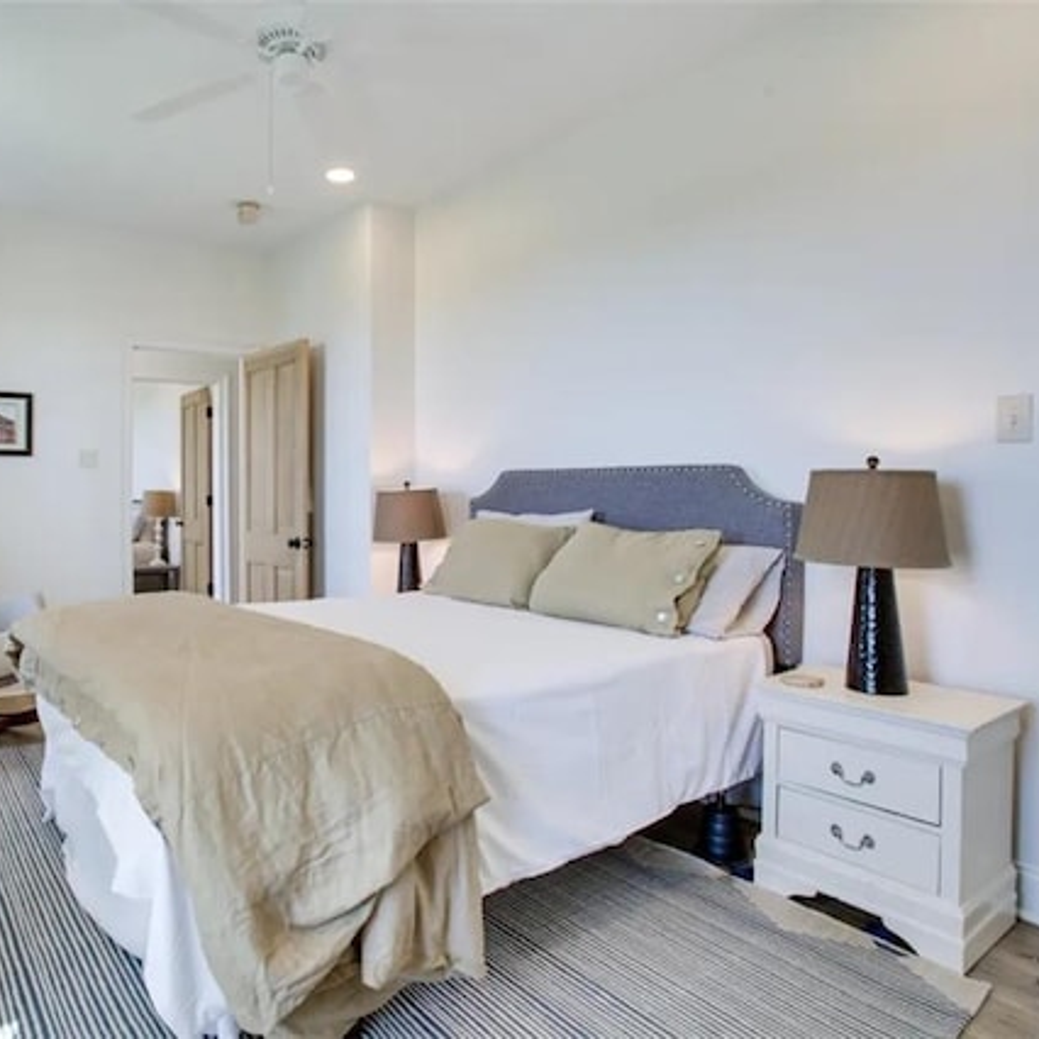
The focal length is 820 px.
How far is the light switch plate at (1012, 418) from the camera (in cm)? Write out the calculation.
Edges: (1014, 394), (1014, 444)
Actual size ≈ 13.2 cm
Size in the image = 444 − 394 = 50 px
Depth = focal length × actual size / size in the image = 820 × 13.2 / 50 = 216.5 cm
